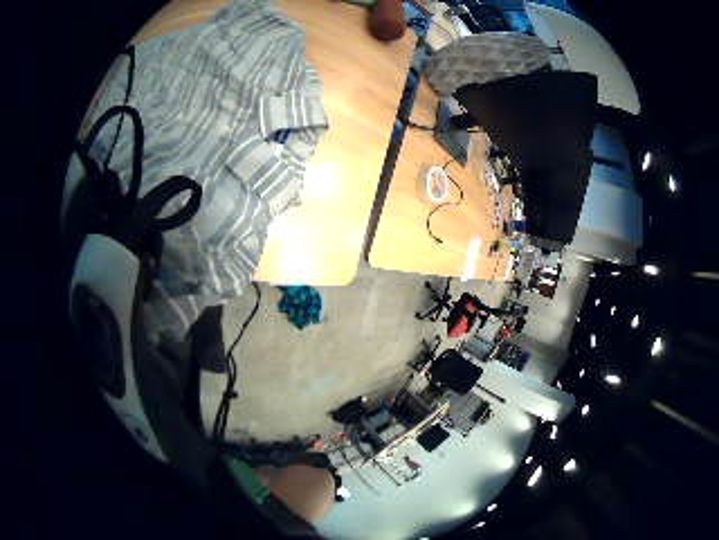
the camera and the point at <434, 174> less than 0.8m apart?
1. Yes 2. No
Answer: 1.
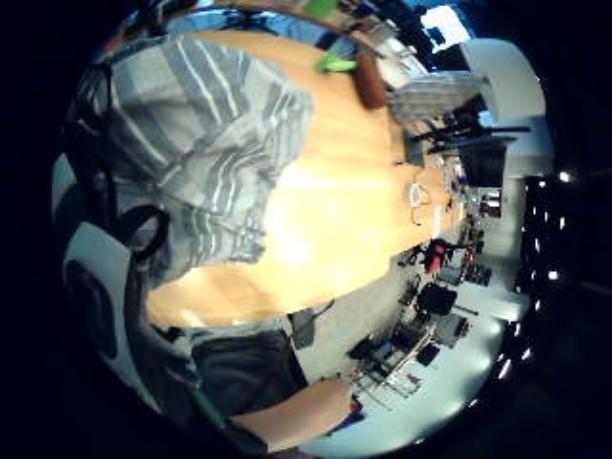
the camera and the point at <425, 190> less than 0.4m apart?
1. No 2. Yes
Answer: 1.
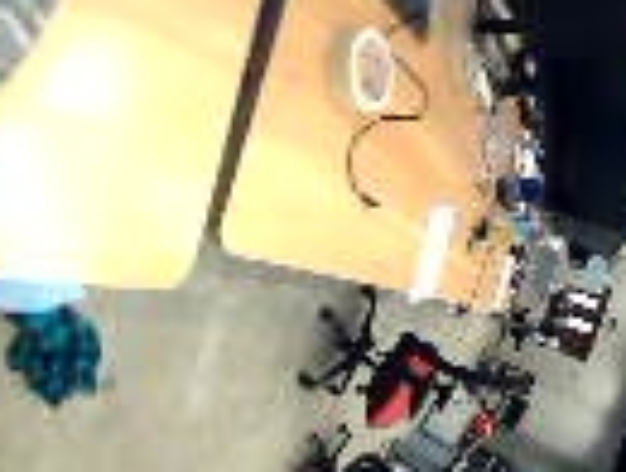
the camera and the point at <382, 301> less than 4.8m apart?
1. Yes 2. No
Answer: 1.
